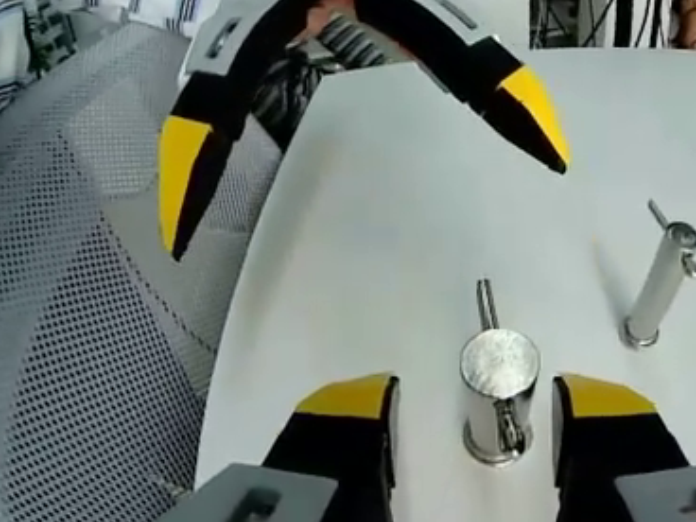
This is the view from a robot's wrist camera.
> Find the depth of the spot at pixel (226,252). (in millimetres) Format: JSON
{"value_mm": 266}
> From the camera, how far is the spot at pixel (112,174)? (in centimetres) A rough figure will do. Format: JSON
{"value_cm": 21}
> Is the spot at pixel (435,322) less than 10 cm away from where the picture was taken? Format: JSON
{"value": false}
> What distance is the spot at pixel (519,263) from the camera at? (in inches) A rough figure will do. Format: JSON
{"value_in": 7}
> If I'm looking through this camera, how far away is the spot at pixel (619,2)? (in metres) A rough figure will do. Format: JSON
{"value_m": 0.49}
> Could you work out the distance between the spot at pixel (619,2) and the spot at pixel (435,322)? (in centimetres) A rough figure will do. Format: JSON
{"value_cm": 73}
